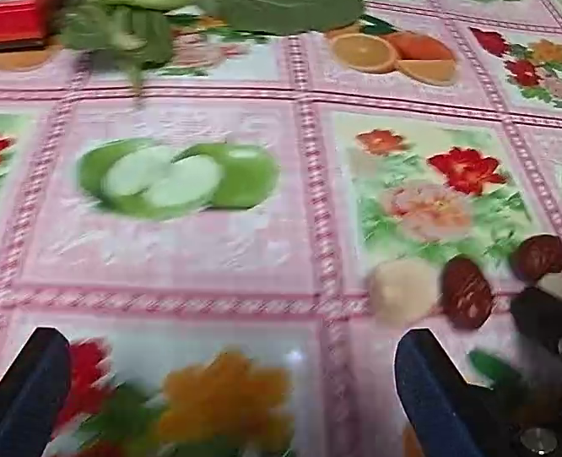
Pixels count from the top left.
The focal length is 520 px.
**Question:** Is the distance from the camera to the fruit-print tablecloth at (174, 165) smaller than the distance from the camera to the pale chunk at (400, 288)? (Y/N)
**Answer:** N.

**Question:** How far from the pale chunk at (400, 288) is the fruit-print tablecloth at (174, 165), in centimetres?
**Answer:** 9.5

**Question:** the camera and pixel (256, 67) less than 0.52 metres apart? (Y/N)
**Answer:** Y.

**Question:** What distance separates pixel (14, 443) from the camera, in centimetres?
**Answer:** 7.8

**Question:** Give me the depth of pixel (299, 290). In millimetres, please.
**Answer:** 164

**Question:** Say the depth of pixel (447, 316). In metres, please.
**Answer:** 0.163

